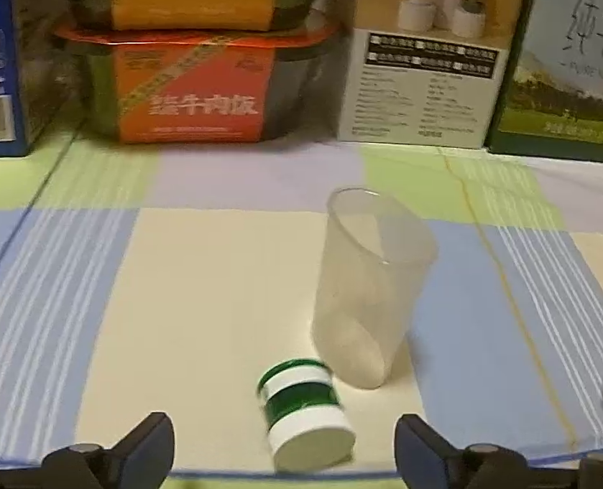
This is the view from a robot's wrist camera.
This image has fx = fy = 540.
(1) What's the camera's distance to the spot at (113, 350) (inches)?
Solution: ~9.0 inches
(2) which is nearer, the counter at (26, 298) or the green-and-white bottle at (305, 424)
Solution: the green-and-white bottle
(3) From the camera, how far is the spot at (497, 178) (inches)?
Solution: ~15.8 inches
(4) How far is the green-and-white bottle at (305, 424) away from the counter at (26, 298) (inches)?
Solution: ~6.3 inches
